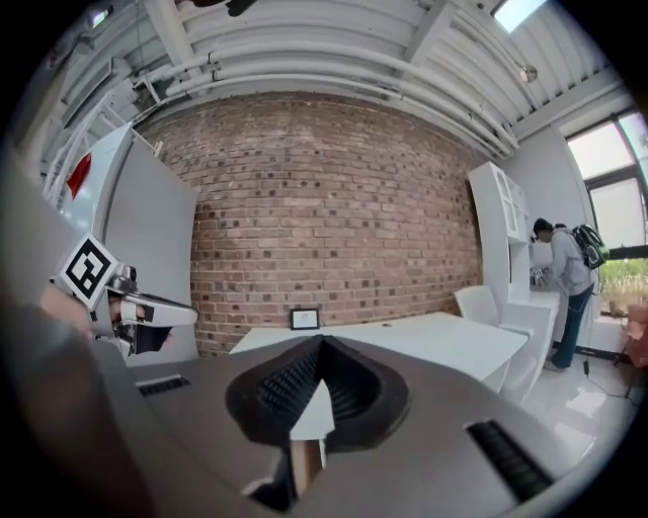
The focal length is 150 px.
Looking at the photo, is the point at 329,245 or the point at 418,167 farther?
the point at 418,167

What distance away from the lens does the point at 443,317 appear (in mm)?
804

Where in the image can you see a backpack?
(590,245)

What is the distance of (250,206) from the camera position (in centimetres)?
79.2

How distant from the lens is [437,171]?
3.362ft

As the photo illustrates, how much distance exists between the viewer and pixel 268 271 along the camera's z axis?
0.791 m

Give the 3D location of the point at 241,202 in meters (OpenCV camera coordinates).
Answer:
(-0.486, -0.333, 0.785)

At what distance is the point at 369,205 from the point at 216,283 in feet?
3.299

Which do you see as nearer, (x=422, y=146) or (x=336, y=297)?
(x=336, y=297)

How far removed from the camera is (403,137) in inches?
39.21

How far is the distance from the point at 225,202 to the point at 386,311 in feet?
3.809

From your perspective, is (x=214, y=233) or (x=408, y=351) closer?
(x=408, y=351)

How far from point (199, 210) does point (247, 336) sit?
0.771 m

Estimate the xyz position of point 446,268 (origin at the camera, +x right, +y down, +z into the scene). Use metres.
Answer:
(0.893, 0.059, 0.974)

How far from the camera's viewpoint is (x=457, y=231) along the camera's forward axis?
1.015m

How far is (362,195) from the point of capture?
896 millimetres

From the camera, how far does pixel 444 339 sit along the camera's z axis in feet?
1.792

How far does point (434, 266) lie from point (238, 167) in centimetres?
146.5
